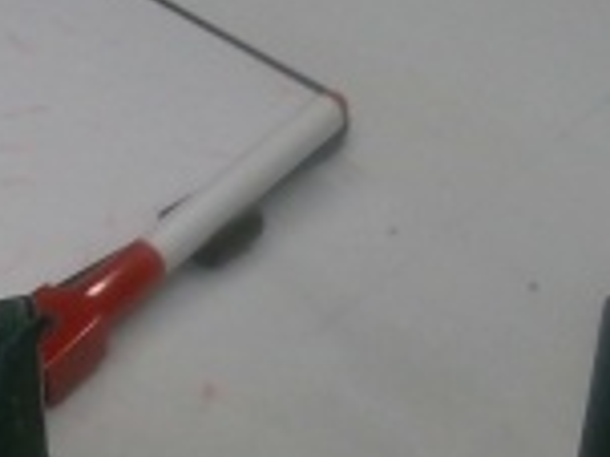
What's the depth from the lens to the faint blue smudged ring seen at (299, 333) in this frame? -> not in frame
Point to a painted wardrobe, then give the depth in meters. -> painted wardrobe not visible
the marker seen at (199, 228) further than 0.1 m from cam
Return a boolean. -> true
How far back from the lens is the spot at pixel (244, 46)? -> ~0.280 m
